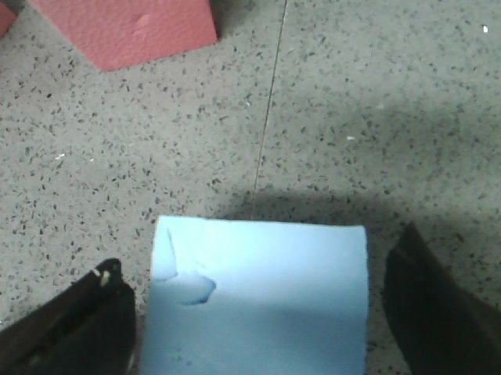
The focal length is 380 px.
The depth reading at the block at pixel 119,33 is 16.6 cm.
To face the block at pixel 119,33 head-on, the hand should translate 5.8 cm to the left and 7.1 cm up.
